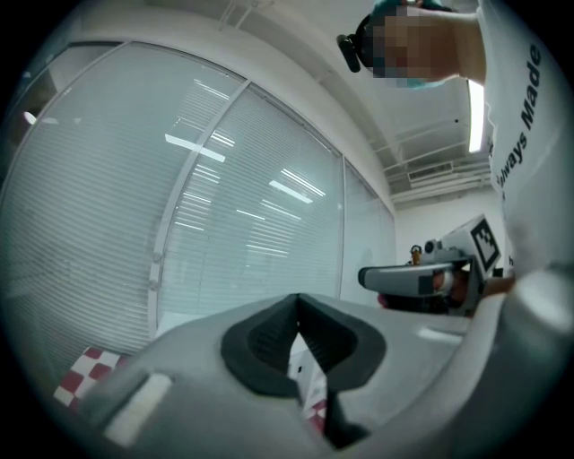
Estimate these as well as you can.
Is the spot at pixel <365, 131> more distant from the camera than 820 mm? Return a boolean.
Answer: true
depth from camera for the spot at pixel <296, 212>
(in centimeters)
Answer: 81.0 cm
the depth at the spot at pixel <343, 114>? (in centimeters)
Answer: 158.5 cm
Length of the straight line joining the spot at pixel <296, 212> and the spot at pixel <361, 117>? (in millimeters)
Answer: 2327 mm
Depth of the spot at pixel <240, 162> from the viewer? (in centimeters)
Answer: 62.2 cm
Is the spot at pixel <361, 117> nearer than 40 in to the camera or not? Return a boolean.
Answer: false
